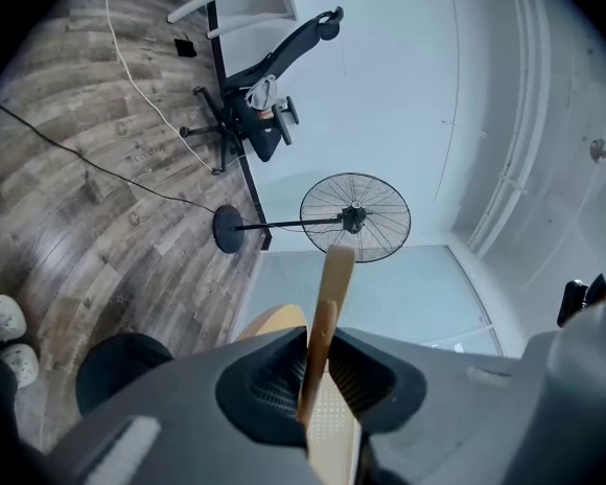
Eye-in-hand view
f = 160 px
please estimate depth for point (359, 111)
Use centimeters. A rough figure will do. 101 centimeters or so.
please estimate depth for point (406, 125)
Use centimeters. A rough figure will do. 101 centimeters or so.
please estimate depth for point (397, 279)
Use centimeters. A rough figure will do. 129 centimeters or so.
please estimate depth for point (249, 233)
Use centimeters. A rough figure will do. 156 centimeters or so.
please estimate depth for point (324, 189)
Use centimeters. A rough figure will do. 99 centimeters or so.
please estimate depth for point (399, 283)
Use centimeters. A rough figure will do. 126 centimeters or so.
